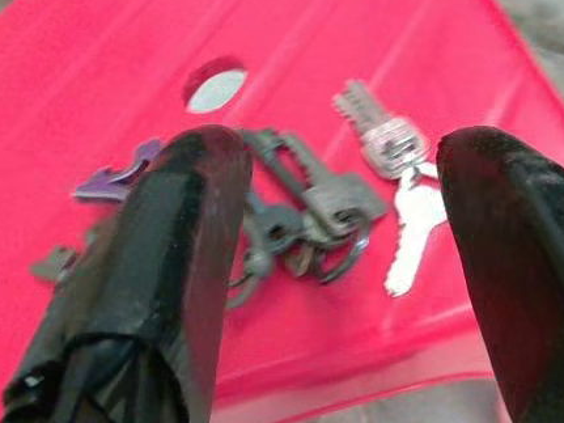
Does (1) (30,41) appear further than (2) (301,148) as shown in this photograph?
Yes

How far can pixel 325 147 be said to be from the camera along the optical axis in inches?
7.79

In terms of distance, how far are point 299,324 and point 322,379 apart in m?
0.017

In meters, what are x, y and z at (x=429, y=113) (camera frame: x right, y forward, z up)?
(0.056, 0.194, 0.037)

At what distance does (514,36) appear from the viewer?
20.4 centimetres

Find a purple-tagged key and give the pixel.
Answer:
[124, 176]

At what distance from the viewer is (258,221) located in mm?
178

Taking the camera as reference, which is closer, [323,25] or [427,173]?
[427,173]

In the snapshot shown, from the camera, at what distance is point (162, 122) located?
9.04 inches

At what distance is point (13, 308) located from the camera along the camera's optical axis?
7.89 inches

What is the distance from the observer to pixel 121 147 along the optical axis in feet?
0.748

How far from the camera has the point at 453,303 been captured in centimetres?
15.4

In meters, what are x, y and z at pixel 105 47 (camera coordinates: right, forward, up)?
(-0.090, 0.271, 0.083)

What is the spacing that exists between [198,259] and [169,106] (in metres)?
0.180

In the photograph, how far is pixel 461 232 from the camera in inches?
3.64

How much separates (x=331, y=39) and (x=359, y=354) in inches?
5.40

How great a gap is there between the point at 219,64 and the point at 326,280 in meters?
0.124

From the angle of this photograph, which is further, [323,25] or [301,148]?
[323,25]
